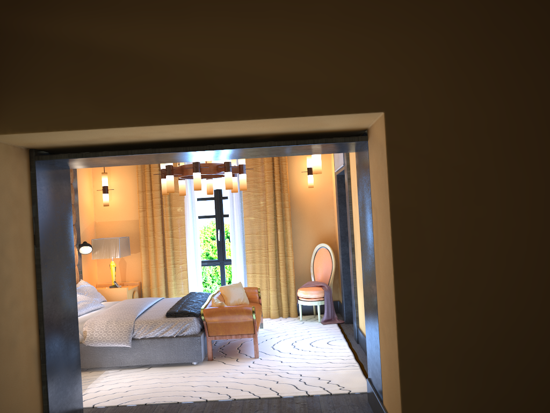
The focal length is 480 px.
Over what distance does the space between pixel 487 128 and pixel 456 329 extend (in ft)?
4.07

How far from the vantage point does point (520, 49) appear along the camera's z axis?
2908mm

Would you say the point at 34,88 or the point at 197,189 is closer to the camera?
the point at 34,88

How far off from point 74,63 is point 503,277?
2.94 metres

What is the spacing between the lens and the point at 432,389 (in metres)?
2.91

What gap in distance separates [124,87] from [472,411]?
9.55ft

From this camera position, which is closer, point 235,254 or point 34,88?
point 34,88

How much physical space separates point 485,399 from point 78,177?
248 inches

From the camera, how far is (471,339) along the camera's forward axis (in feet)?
9.53

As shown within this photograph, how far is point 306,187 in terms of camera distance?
25.3 ft

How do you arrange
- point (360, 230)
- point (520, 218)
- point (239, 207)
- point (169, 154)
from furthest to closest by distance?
1. point (239, 207)
2. point (360, 230)
3. point (169, 154)
4. point (520, 218)

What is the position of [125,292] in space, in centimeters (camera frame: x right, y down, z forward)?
(-221, 112, 705)

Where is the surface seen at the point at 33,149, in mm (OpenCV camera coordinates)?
(-1773, -493, 3490)

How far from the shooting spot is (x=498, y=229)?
291 cm

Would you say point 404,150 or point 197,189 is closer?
point 404,150

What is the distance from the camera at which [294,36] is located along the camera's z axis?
2.92m

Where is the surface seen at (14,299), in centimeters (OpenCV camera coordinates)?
(-175, 55, 320)

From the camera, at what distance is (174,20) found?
2931mm

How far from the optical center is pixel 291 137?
364cm

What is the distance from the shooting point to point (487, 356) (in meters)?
2.91

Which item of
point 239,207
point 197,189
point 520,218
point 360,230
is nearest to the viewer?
point 520,218

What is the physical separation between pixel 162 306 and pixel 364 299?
2951 mm

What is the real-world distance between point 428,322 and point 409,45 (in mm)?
1696
